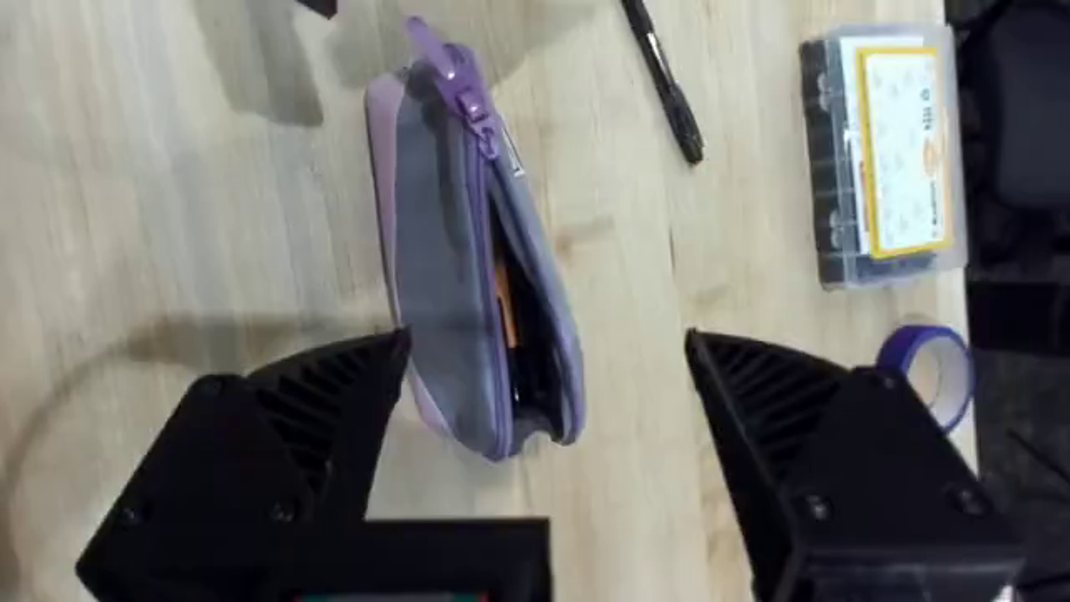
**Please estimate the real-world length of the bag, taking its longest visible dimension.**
roughly 21.7 centimetres

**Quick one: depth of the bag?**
roughly 29.6 centimetres

